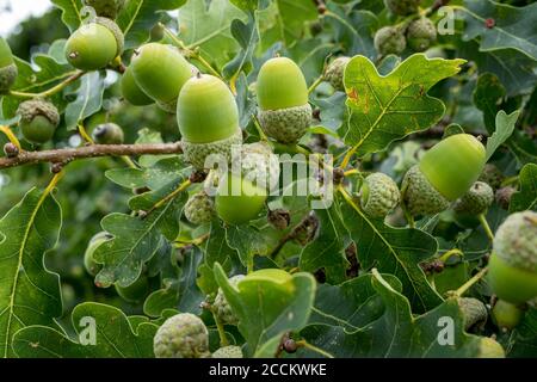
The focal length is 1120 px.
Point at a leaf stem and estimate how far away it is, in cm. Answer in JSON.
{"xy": [51, 90], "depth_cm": 41.8}
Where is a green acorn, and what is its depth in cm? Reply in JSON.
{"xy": [208, 119], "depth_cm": 33.1}
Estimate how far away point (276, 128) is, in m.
0.351
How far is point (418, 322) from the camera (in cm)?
31.7
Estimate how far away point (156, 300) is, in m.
0.422
